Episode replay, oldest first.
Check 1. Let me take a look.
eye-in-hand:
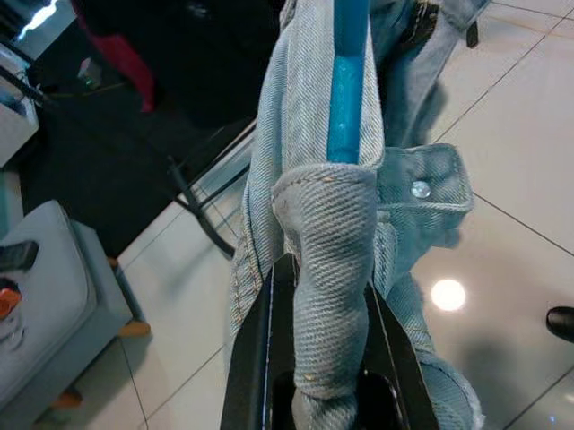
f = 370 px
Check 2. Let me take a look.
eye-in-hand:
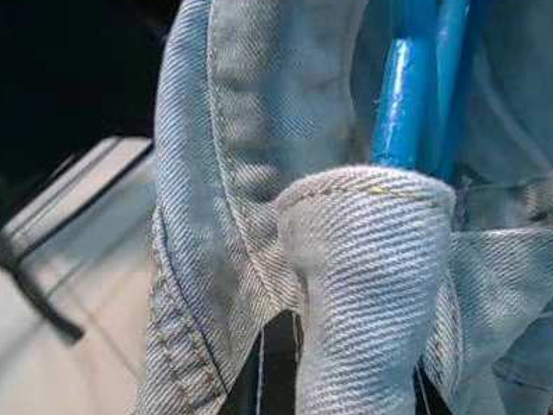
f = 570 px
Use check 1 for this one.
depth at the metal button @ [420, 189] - 12.9 centimeters
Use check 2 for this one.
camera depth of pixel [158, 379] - 10.8 centimeters
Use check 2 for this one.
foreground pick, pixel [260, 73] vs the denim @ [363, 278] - The denim @ [363, 278]
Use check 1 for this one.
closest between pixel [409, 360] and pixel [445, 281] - Pixel [409, 360]
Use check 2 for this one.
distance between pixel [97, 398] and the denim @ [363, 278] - 104.2 centimeters
